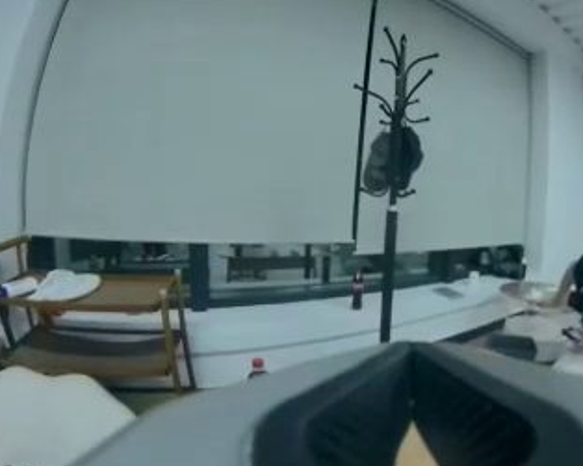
Of point <502, 145> and point <255, 153>, the more distant from the viewpoint is point <502, 145>.
Point <255, 153> and point <407, 305> are 1.23 m apart.
Along the camera's viewing axis, point <554, 19> is 1.32 m out.
In this image, the depth of point <561, 28> is roughly 1.37 m.
